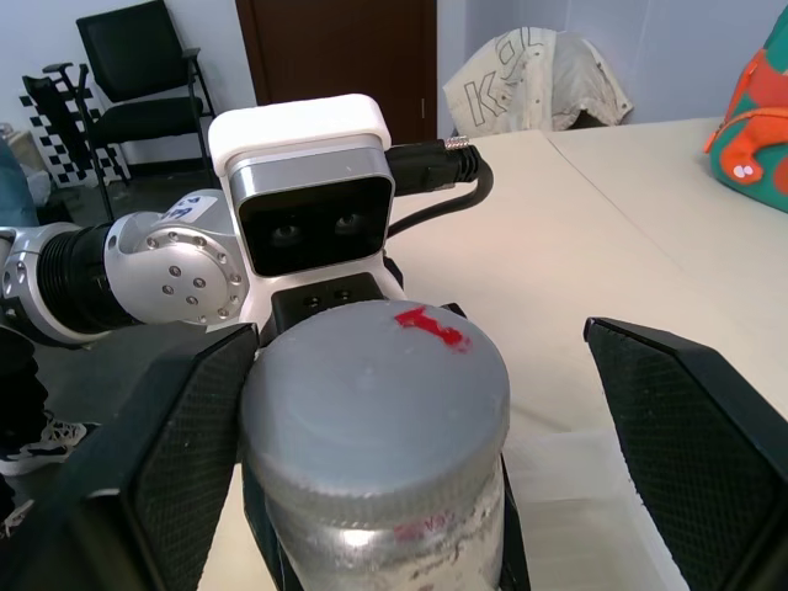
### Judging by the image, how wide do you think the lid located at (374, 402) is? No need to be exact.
5 centimetres

